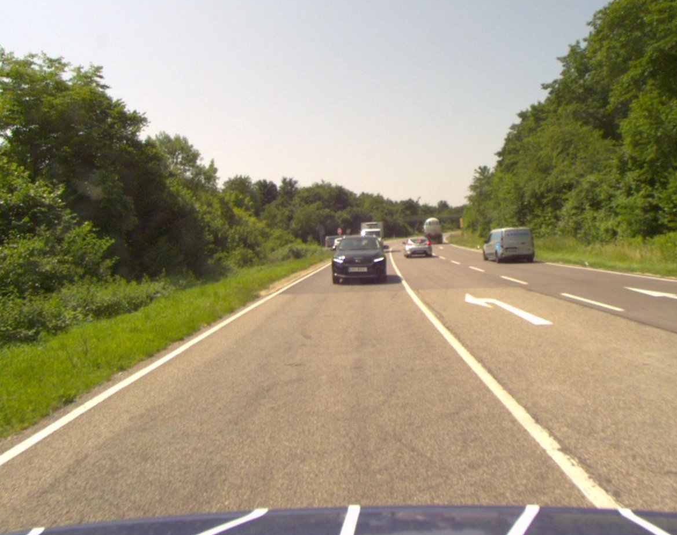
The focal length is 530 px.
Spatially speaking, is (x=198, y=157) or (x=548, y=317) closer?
(x=548, y=317)

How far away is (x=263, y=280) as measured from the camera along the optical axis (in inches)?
832

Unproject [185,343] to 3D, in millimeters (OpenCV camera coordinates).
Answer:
(-2551, 1255, 9009)

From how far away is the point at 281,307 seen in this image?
43.9 feet

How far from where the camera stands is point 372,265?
1891cm

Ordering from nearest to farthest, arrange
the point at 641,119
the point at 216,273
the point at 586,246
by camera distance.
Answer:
1. the point at 641,119
2. the point at 216,273
3. the point at 586,246

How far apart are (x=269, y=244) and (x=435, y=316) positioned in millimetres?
37759

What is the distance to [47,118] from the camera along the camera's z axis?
19662 mm

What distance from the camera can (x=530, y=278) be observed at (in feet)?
60.9

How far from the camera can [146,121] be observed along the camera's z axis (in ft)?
75.1

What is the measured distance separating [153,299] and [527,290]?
10668mm

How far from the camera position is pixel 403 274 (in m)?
22.9

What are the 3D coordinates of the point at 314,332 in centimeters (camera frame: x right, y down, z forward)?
(-42, 115, 958)

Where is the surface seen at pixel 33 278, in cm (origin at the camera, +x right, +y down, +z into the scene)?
(-724, 24, 1284)

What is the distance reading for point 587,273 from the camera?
63.3ft

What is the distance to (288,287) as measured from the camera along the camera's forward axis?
19.3m

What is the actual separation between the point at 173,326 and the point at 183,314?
1565 millimetres

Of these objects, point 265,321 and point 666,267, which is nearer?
point 265,321

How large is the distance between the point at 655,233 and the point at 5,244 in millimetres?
26373

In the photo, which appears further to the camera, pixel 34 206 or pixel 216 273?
pixel 216 273

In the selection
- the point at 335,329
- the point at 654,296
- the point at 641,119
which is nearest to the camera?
the point at 335,329

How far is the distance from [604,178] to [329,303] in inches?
1004

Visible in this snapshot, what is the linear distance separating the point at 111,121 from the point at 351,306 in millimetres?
14833
